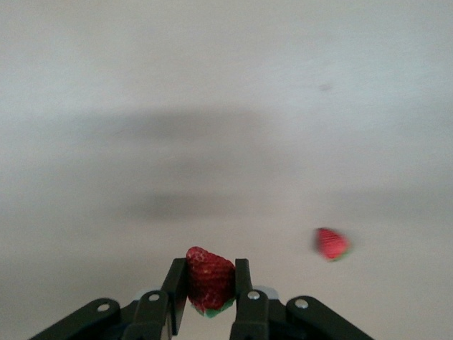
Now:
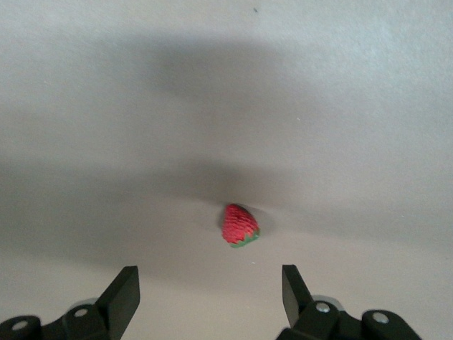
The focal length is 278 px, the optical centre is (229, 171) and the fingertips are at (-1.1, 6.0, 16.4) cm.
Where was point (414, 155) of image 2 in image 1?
out of view
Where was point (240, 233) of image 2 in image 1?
[334, 249]
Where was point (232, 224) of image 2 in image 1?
[327, 243]
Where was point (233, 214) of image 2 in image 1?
[324, 236]
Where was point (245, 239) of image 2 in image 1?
[340, 254]
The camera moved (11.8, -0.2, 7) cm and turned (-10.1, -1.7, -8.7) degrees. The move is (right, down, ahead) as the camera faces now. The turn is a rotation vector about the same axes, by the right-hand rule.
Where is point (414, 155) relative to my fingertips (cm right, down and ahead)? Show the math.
Match in image 1: out of view, so can't triangulate
Depth by eye ≈ 20.9 cm
Right of the camera ≈ 14.1 cm
Down from the camera ≈ -1.3 cm
From the fingertips = (right, down, depth) − fingertips = (14.1, -1.3, 20.9) − (-1.1, 6.0, 16.4) = (15.2, -7.3, 4.5) cm
Is that point where the fingertips would close? no
